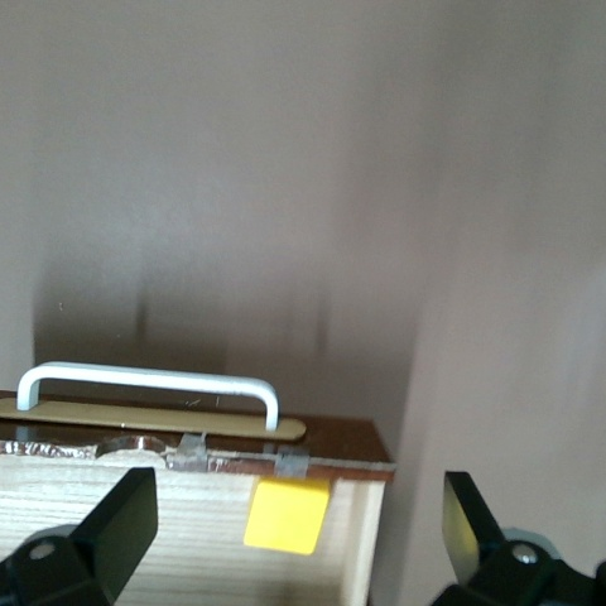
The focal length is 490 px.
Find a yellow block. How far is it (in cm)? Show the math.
Pixel: (287, 515)
Opposite edges: (249, 507), (323, 519)
Apparent span = √((323 - 249)² + (519 - 507)²) = 75 px
Real span ≈ 5.1 cm
Distance = focal length · real span / apparent span = 490 · 5.1 / 75 = 33.3 cm
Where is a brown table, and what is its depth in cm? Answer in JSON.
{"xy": [356, 441], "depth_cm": 32.7}
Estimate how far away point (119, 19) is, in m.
0.39
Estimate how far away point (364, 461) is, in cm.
29.8
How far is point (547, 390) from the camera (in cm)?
50.8
